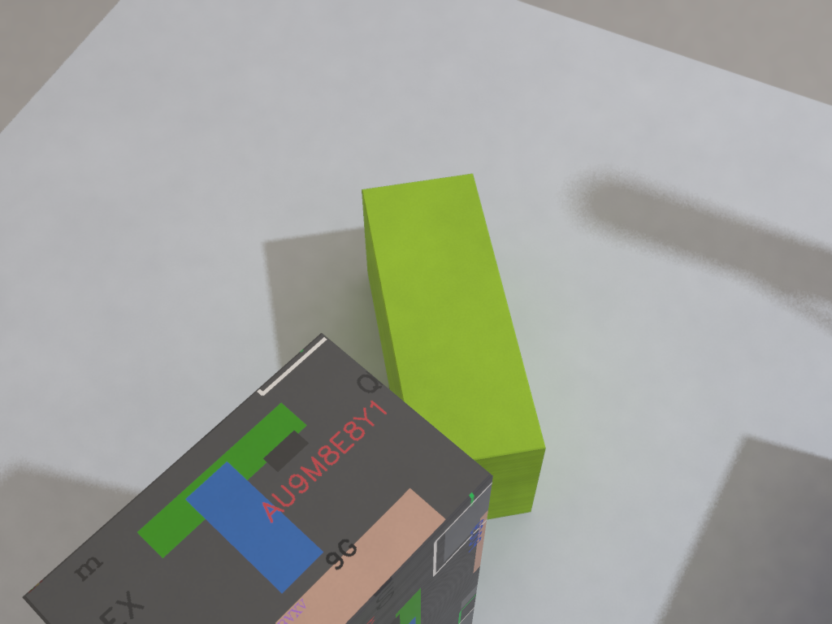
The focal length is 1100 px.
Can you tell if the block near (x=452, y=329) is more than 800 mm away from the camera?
No.

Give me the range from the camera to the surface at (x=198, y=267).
506 mm from the camera.

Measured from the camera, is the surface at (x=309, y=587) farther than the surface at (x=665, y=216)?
No.

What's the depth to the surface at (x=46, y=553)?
Somewhere near 434 mm.

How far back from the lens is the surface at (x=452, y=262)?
Roughly 432 mm.

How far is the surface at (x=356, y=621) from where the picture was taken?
259 mm from the camera.

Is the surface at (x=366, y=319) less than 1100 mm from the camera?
Yes.

